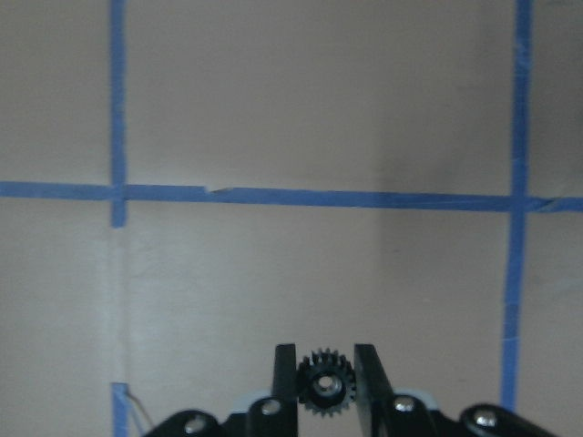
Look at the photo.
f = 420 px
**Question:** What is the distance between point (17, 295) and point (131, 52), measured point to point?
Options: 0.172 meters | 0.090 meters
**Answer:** 0.172 meters

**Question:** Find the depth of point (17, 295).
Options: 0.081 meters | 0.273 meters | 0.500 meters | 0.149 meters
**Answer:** 0.273 meters

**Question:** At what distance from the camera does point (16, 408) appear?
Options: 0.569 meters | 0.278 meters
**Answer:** 0.278 meters

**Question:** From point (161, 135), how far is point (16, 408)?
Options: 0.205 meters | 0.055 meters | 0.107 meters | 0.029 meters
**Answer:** 0.205 meters

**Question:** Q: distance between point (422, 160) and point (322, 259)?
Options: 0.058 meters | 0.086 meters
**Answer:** 0.086 meters

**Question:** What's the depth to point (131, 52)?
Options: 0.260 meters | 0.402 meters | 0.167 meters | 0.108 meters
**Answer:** 0.260 meters

